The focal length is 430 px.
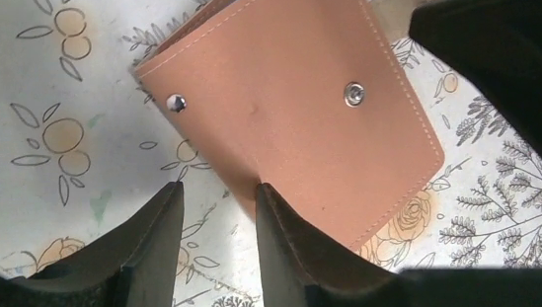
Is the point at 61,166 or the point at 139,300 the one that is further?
the point at 61,166

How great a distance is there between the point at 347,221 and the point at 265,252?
0.050 meters

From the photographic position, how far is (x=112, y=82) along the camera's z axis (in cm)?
13.7

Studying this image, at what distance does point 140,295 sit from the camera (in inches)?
3.09

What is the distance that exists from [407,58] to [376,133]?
49 mm

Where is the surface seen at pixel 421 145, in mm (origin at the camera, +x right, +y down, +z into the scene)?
(59, -3, 176)

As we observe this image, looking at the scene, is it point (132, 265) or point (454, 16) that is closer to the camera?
point (132, 265)

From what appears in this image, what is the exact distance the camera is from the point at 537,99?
0.407 feet

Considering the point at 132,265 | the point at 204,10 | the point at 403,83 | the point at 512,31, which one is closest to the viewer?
the point at 132,265

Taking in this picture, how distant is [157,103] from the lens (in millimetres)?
144

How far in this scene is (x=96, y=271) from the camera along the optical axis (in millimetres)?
71

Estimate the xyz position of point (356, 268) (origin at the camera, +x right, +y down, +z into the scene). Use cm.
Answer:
(1.5, 2.1, 7.9)

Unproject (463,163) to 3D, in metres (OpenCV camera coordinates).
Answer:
(0.095, 0.005, 0.221)

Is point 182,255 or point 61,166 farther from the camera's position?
point 182,255

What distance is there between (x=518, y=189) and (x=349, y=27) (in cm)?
15.1

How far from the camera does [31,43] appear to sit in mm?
124

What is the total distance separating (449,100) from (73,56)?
0.169 m

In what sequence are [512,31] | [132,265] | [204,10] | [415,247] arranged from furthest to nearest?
[415,247] > [204,10] > [512,31] > [132,265]

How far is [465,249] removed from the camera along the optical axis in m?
0.231

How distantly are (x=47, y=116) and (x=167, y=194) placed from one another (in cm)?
4.7

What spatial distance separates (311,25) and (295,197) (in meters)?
0.062

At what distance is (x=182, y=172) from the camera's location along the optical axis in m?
0.154

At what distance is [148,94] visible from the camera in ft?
0.471
